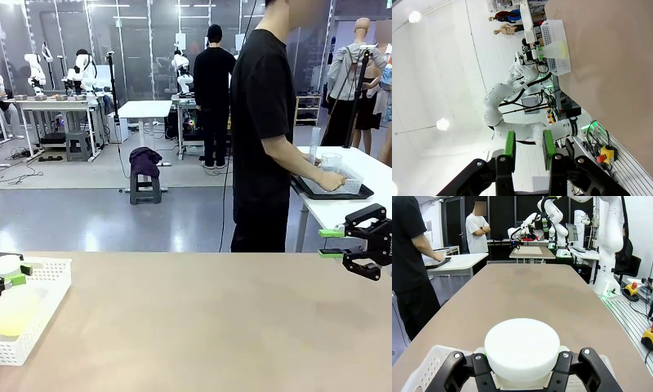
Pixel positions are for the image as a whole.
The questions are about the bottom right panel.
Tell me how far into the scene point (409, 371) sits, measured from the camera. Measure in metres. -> approx. 0.22 m
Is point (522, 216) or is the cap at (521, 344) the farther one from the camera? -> point (522, 216)
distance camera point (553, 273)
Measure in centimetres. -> approx. 80 cm
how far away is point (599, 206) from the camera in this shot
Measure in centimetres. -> approx. 356 cm
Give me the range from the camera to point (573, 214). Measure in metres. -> approx. 3.92 m
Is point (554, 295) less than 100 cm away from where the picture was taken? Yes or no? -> yes
